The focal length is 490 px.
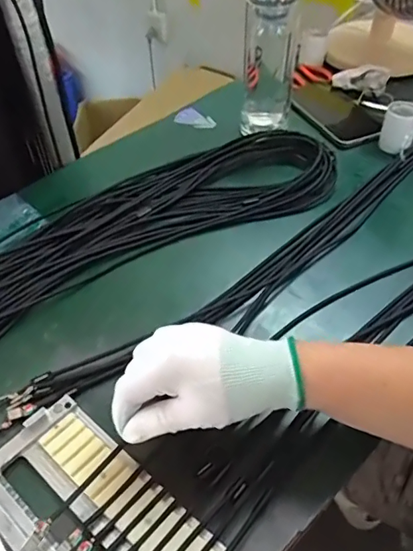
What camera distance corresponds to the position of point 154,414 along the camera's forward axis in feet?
1.11

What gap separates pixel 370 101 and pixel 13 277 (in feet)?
1.81

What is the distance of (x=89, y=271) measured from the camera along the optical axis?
0.51 m

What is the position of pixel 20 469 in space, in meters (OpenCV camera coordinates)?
(-0.142, 0.149, 0.366)

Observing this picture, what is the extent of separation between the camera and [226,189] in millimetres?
600

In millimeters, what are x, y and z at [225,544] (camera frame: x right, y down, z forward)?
(13, 182, 325)

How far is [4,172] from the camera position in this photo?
23.66 inches

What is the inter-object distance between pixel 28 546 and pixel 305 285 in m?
0.33

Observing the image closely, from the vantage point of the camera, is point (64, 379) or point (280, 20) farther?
point (280, 20)

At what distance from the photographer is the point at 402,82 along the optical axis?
0.77 meters

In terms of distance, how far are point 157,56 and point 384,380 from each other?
66.00 inches

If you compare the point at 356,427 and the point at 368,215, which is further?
the point at 368,215

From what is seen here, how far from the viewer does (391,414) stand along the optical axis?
34.6 cm

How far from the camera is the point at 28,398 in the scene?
0.41 m

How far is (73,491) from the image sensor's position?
13.80 inches

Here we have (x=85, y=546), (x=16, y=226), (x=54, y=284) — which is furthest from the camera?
(x=16, y=226)

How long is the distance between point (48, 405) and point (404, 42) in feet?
2.52

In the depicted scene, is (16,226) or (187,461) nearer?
(187,461)

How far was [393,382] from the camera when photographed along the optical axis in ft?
1.13

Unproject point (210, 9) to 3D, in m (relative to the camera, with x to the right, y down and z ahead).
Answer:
(0.011, -0.776, 1.474)

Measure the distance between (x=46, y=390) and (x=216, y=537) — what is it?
0.18 meters

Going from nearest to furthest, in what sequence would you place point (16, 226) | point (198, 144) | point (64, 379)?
1. point (64, 379)
2. point (16, 226)
3. point (198, 144)

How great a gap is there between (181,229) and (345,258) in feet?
0.59
